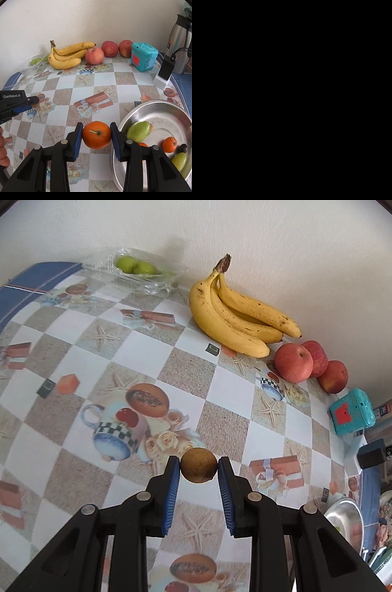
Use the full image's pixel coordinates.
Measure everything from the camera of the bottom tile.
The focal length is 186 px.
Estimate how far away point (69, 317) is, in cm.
21.5
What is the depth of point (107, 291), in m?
0.268
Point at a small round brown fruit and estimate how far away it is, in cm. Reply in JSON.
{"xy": [198, 465], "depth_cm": 11.7}
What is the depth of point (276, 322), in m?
0.285
